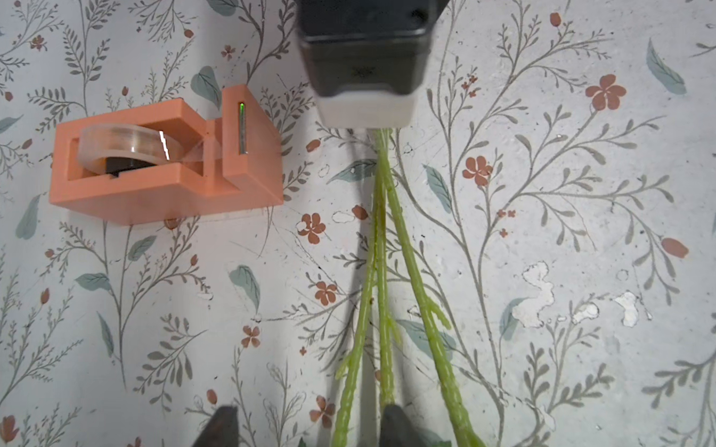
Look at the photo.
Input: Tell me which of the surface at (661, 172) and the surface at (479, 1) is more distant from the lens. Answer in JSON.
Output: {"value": "surface at (479, 1)"}
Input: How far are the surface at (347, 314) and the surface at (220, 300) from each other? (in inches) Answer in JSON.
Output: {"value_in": 3.0}
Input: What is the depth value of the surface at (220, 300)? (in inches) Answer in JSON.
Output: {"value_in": 8.1}
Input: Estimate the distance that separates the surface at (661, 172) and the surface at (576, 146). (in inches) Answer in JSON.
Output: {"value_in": 1.5}
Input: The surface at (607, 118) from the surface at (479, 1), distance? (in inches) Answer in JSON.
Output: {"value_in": 3.7}
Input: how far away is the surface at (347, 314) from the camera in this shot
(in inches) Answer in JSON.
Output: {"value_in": 7.7}
